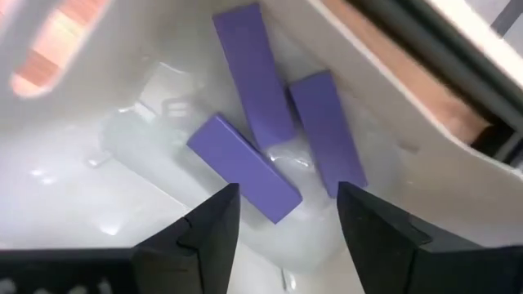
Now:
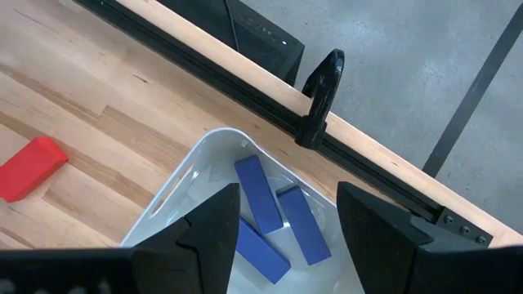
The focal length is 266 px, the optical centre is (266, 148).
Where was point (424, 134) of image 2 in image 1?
hidden
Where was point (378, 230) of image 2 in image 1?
on the gripper
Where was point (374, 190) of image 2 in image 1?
[446, 89]
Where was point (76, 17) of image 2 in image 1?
out of view
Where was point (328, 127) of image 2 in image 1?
out of view
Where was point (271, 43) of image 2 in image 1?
out of view
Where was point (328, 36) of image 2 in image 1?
out of view
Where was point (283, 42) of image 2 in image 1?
out of view
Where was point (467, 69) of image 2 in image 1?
out of view
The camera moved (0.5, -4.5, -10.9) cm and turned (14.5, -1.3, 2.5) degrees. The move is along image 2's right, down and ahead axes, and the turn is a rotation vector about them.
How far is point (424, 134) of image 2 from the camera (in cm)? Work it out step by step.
Same point in image 1: hidden, so can't triangulate
Estimated depth ~ 118.3 cm
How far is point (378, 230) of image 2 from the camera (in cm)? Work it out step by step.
Same point in image 1: it moves with the camera, so can't triangulate
Estimated depth ~ 7.3 cm
